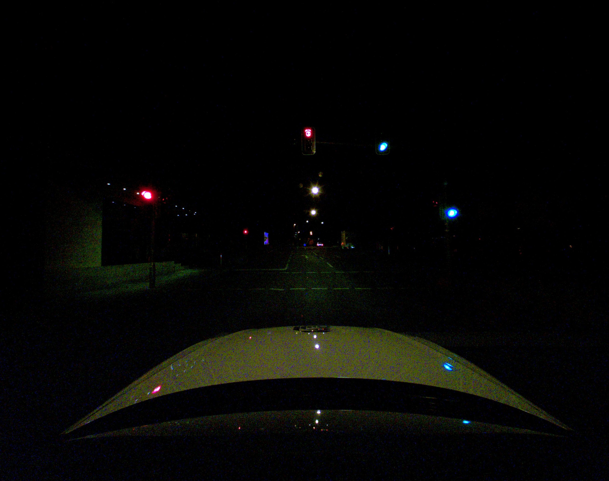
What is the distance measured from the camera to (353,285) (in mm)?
7738

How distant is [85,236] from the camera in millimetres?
6838

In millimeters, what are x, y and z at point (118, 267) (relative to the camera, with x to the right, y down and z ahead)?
(-6662, 971, 7962)

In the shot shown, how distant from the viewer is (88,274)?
6899 millimetres

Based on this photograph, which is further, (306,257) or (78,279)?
(306,257)

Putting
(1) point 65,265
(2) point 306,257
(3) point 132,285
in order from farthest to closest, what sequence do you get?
1. (2) point 306,257
2. (3) point 132,285
3. (1) point 65,265

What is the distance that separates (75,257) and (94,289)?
1.13 m

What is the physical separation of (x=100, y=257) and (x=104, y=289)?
40.7 inches

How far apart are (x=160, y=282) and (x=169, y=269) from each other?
8.77 ft

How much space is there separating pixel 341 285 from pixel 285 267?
20.8 ft

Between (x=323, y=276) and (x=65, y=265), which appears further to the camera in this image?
(x=323, y=276)

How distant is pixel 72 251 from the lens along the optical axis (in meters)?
6.46

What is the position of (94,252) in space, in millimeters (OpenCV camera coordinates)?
(-6682, 398, 7119)

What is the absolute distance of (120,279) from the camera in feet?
26.5

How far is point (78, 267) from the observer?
6.63m

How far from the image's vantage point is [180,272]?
1095 centimetres

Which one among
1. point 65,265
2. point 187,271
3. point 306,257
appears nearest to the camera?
point 65,265

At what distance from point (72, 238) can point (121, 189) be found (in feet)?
6.15

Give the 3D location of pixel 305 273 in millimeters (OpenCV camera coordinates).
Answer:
(-163, 1623, 10805)

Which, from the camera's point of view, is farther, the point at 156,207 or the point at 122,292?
the point at 156,207

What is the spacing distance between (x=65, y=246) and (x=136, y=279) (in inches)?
108

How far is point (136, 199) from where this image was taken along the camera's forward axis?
342 inches

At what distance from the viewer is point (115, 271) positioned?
7839 mm
